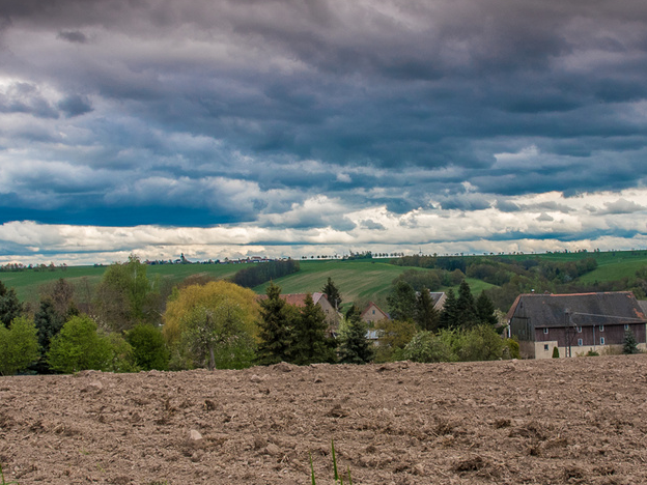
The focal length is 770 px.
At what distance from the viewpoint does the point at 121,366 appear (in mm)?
33505

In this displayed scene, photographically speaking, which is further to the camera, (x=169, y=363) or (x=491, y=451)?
(x=169, y=363)

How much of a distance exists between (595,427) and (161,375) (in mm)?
6685

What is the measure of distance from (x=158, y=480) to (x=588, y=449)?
3281 millimetres

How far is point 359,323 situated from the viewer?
5379cm

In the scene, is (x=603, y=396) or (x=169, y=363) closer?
(x=603, y=396)

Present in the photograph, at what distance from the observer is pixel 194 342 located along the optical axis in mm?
59917

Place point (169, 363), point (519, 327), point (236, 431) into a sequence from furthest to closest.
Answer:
point (519, 327)
point (169, 363)
point (236, 431)

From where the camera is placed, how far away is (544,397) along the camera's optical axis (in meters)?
7.75

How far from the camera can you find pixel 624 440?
5.90 meters

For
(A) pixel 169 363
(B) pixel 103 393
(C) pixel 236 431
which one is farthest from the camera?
(A) pixel 169 363

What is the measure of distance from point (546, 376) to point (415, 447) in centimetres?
329

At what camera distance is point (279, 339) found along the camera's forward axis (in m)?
48.2

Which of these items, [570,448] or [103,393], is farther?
[103,393]

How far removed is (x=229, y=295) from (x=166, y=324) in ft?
19.8

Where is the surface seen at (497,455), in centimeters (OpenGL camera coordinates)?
(138, -168, -590)

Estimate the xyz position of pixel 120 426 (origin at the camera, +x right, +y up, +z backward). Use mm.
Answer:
(-1943, -1819, -7811)

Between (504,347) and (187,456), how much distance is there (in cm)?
5058

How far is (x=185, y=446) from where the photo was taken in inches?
271

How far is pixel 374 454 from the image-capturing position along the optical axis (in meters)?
6.16

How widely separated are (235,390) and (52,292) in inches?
2832

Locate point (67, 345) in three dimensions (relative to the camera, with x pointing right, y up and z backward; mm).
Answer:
(-12630, -5257, -40320)

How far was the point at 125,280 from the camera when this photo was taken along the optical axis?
7682cm
